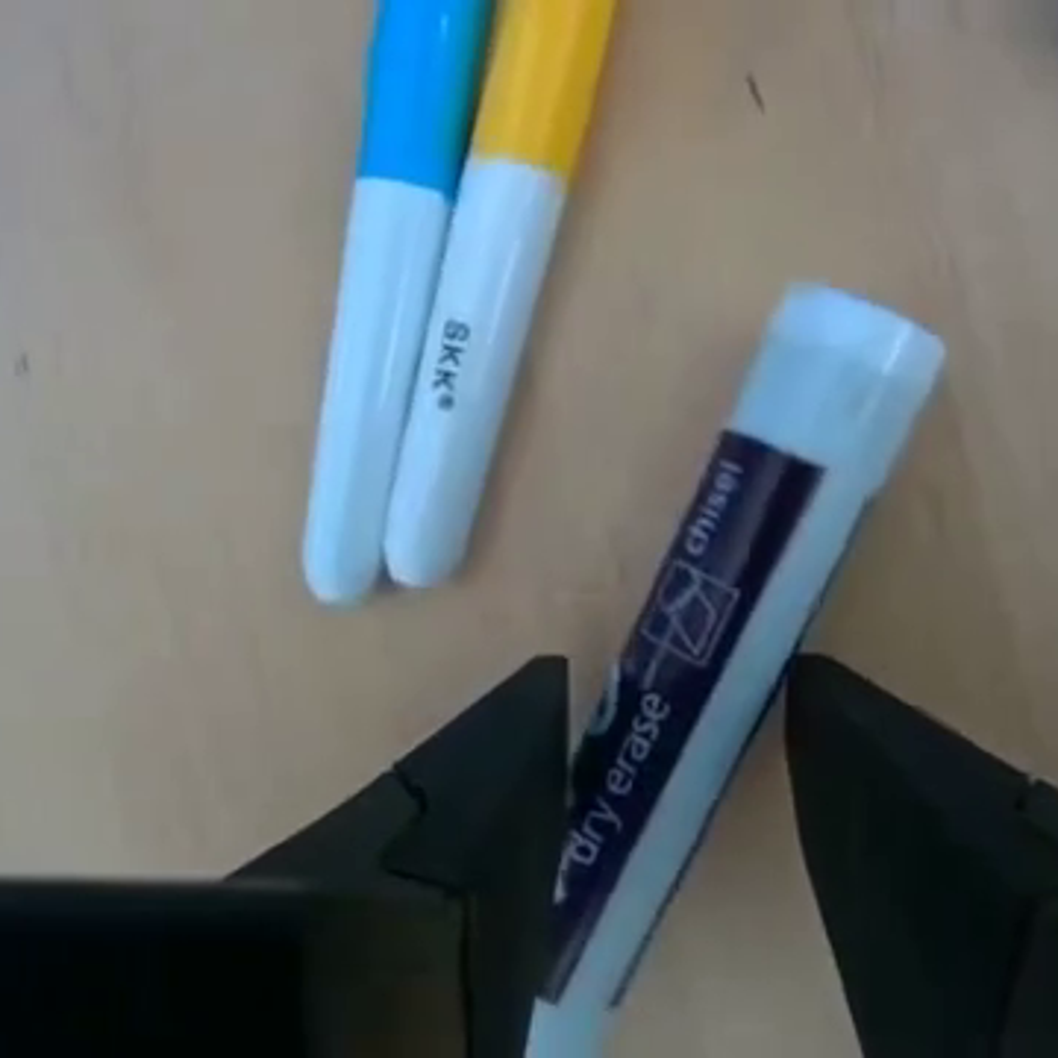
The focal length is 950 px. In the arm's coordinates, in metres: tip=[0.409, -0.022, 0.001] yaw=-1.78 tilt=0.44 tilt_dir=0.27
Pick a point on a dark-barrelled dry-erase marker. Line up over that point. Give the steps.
Dark-barrelled dry-erase marker: at (718, 633)
Spot straight below the gripper: (681, 703)
Offset right in the picture ≈ 0.006 m
Offset up in the picture ≈ 0.009 m
Picture right, in the arm's axes = (cos(yaw), sin(yaw)) = (cos(-1.78), sin(-1.78)) = (-0.208, -0.978)
Picture up, in the arm's axes = (-sin(yaw), cos(yaw)) = (0.978, -0.208)
Move = offset right × picture right + offset up × picture up = 0.006 × (-0.208, -0.978) + 0.009 × (0.978, -0.208) = (0.008, -0.008) m
Target = tip + move = (0.409, -0.022) + (0.008, -0.008) = (0.417, -0.030) m
Distance to move = √(0.008² + (-0.008)²) = 0.011 m
Lined up already (within 0.02 m)? 0.011 < 0.02, so yes
